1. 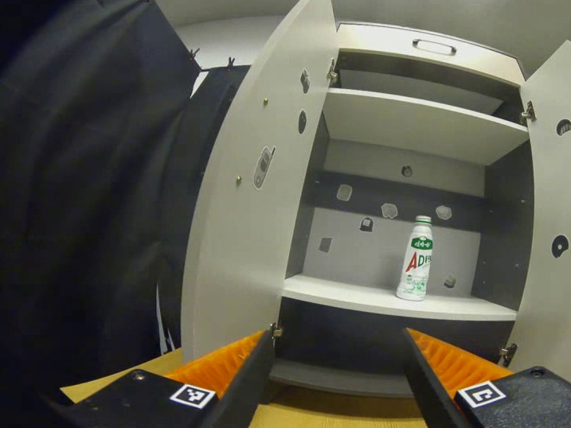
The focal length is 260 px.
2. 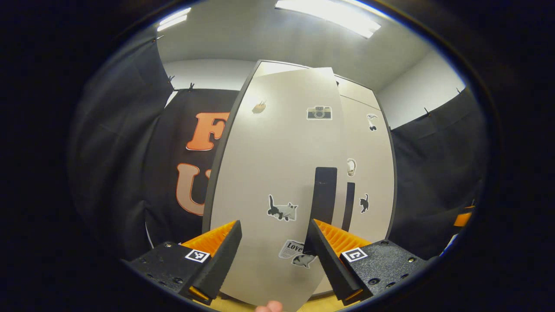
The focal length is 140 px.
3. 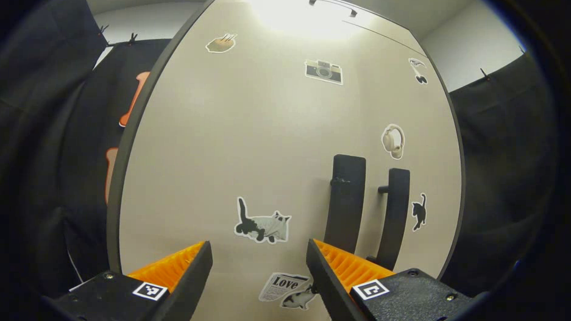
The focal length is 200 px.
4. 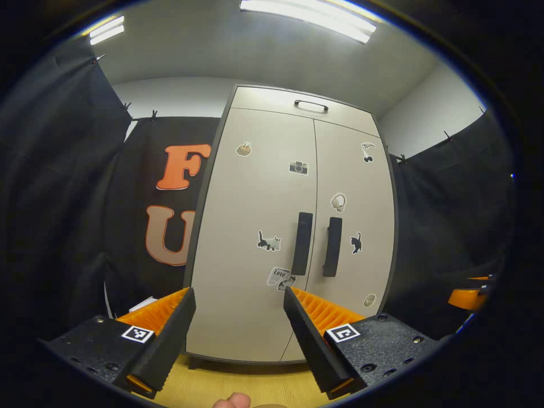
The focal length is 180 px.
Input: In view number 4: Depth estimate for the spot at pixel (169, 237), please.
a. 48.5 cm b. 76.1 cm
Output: b. 76.1 cm
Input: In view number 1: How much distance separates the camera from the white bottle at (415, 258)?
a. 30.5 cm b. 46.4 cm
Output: b. 46.4 cm
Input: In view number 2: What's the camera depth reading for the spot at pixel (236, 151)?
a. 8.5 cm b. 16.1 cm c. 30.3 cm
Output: c. 30.3 cm
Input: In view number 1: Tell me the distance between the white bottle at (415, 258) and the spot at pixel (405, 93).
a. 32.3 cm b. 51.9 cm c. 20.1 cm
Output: b. 51.9 cm
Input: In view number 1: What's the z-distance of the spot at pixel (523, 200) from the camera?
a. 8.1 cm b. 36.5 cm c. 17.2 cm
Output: b. 36.5 cm
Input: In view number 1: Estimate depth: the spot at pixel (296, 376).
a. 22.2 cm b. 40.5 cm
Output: b. 40.5 cm
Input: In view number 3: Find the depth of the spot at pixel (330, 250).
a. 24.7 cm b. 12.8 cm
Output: b. 12.8 cm
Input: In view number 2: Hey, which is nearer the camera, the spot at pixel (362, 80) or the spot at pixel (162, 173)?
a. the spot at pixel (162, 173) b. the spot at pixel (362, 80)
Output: a. the spot at pixel (162, 173)
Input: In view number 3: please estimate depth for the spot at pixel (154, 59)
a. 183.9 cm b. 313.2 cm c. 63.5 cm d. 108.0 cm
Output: c. 63.5 cm
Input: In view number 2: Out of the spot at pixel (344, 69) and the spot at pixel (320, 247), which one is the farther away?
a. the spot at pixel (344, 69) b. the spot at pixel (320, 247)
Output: a. the spot at pixel (344, 69)
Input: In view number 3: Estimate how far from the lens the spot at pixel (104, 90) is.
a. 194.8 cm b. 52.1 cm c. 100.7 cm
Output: b. 52.1 cm
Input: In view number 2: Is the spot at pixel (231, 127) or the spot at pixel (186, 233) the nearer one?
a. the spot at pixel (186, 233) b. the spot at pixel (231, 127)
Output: b. the spot at pixel (231, 127)
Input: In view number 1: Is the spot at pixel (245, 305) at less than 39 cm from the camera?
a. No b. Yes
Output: b. Yes
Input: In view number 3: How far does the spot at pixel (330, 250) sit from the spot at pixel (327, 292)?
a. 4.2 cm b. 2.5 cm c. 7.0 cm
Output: a. 4.2 cm
